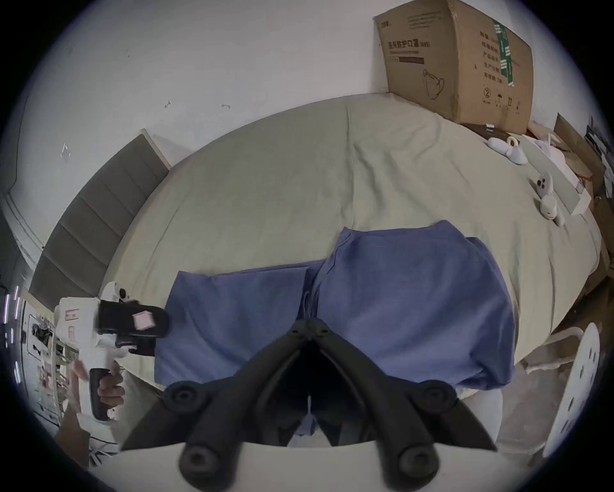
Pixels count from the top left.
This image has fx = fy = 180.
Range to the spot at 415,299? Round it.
0.15 m
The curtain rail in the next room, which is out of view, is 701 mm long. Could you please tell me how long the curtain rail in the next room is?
701 mm
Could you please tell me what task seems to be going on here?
Someone seems to be using hand-held grippers to fold or spread out a piece of blue fabric.
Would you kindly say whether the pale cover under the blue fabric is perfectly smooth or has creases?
The pale cover has some creases in it.
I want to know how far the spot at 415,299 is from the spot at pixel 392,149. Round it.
0.31 m
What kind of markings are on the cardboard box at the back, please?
Printed Chinese characters and symbols
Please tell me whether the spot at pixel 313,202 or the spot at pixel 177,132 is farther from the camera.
the spot at pixel 177,132
